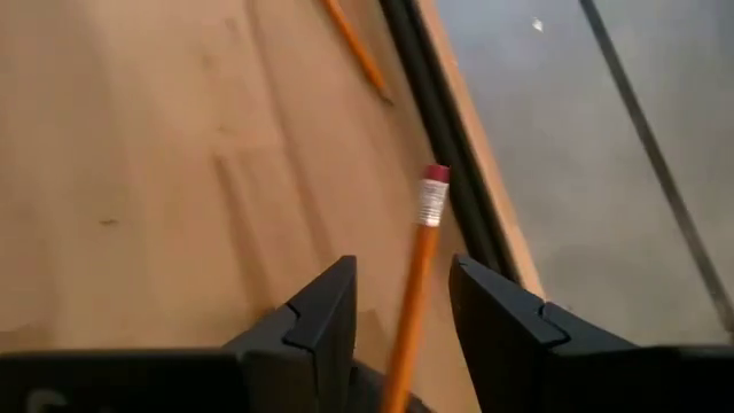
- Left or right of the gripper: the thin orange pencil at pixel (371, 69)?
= left
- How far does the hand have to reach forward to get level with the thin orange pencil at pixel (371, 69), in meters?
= 0.182
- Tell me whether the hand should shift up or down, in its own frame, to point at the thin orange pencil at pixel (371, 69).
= up
